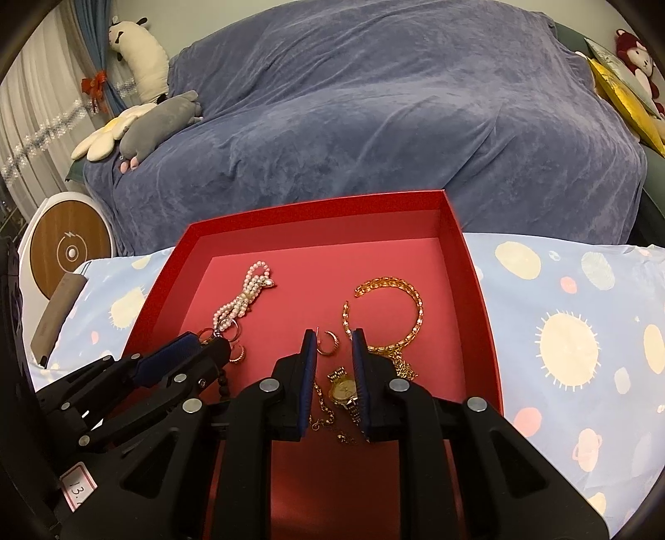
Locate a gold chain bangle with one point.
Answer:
(395, 316)

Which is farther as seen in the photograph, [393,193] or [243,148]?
[243,148]

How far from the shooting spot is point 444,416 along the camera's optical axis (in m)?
0.066

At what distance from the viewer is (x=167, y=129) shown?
794 mm

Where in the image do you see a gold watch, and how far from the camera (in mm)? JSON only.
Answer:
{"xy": [345, 389], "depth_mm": 140}

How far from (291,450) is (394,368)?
9.7 cm

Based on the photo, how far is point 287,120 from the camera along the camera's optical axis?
22.92 inches

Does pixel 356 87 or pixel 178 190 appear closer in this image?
pixel 356 87

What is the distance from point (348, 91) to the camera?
63.8cm

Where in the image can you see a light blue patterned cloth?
(574, 341)

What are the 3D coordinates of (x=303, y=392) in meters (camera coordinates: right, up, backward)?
(-0.010, -0.041, -0.079)

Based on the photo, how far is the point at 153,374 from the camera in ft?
0.381

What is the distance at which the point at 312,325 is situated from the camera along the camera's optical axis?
0.607 ft

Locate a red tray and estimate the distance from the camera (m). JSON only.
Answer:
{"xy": [470, 275], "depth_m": 0.131}

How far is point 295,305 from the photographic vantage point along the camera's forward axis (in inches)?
7.84

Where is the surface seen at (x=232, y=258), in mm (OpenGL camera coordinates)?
(-105, 12, -252)

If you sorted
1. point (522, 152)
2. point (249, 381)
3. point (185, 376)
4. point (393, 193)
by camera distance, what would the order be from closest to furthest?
point (185, 376) < point (249, 381) < point (393, 193) < point (522, 152)

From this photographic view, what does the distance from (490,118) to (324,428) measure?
0.685m

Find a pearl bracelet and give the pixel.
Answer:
[245, 297]

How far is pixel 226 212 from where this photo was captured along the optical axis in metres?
0.745

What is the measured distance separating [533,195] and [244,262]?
67.6 cm

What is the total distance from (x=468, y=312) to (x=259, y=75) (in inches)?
43.92
